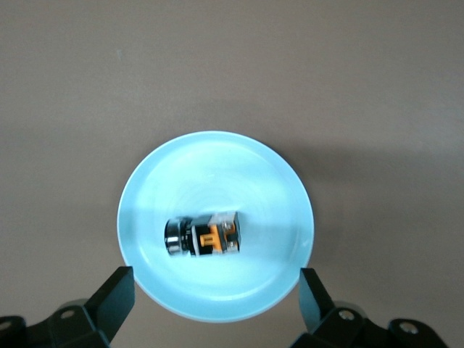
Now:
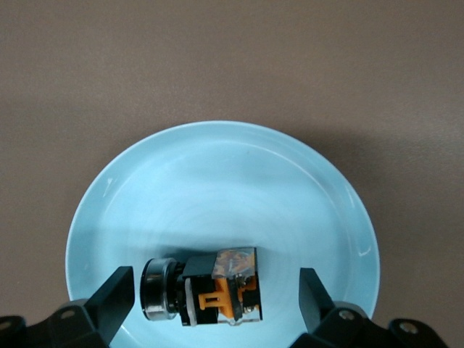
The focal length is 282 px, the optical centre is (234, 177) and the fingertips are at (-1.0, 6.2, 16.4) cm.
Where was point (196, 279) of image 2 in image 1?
[198, 227]
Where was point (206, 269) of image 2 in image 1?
[204, 221]
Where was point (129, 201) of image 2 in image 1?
[154, 184]
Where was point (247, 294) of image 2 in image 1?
[230, 236]
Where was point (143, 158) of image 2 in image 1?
[163, 156]
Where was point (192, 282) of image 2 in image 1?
[195, 228]
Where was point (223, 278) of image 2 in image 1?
[214, 225]
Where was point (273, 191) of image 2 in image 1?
[248, 175]
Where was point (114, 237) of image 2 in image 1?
[145, 207]
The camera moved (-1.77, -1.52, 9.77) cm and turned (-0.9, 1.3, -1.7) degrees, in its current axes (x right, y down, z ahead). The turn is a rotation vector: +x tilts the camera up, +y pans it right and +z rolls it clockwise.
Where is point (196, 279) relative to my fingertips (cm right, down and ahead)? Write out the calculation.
In image 1: (198, 227)
Lens distortion: small
Corrected for the turn = (198, 227) rotated by (0.9, -1.3, 1.7) degrees = (190, 221)
Disparity in y = 221 - 279 = -58 px
Pixels from centre = 221 - 177 = 44 px
Depth = (focal length · move down - pixels from centre · move ahead) / disparity = (282 · (-1.52) - 44 · 9.77) / (-58) = (-428.64 - 429.88) / (-58) = -858.52 / (-58) = 14.8 cm
Right of the camera = (x - centre x) · depth / focal length = (196 - 234) · 14.8 / 282 = -2.0 cm
Down from the camera = (y - centre y) · depth / focal length = (279 - 177) · 14.8 / 282 = 5.4 cm
From the fingertips = (right, down, depth) - fingertips = (-2.0, 5.4, 14.8) - (-1.0, 6.2, 16.4) = (-1.0, -0.8, -1.6) cm
Would the fingertips close on that exact spot? yes
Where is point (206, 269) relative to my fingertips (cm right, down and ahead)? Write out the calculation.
In image 1: (204, 221)
Lens distortion: small
Corrected for the turn = (204, 221) rotated by (0.9, -1.3, 1.7) degrees = (196, 216)
Disparity in y = 216 - 269 = -53 px
Pixels from centre = 216 - 177 = 39 px
Depth = (focal length · move down - pixels from centre · move ahead) / disparity = (282 · (-1.52) - 39 · 9.77) / (-53) = (-428.64 - 381.03) / (-53) = -809.67 / (-53) = 15.3 cm
Right of the camera = (x - centre x) · depth / focal length = (206 - 234) · 15.3 / 282 = -1.5 cm
Down from the camera = (y - centre y) · depth / focal length = (269 - 177) · 15.3 / 282 = 5.0 cm
From the fingertips = (right, down, depth) - fingertips = (-1.5, 5.0, 15.3) - (-1.0, 6.2, 16.4) = (-0.5, -1.2, -1.1) cm
Would the fingertips close on that exact spot? maybe
